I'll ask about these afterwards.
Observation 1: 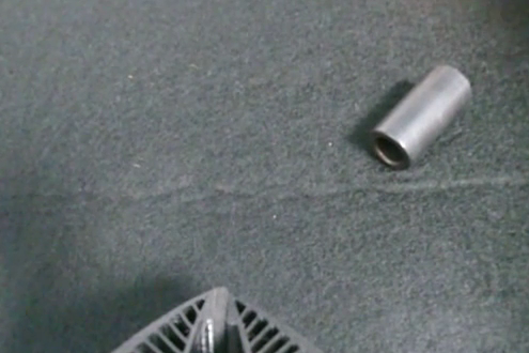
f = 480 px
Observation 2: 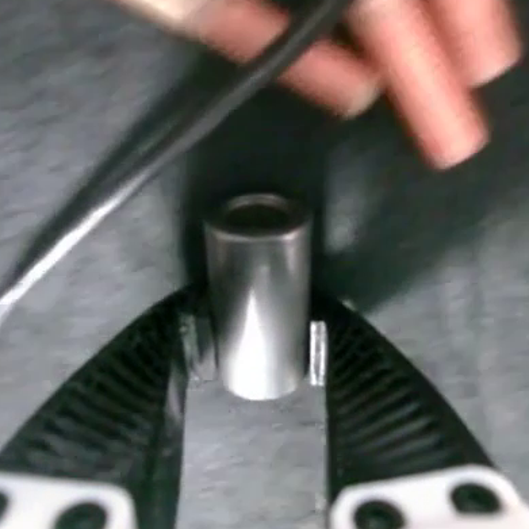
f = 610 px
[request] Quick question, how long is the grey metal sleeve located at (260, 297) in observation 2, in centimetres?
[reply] 4.0 cm
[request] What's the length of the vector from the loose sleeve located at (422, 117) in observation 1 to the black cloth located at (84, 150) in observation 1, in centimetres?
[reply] 12.3 cm
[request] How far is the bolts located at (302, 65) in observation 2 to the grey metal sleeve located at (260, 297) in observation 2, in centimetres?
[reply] 4.1 cm
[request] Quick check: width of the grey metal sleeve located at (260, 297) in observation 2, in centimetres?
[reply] 1.9 cm
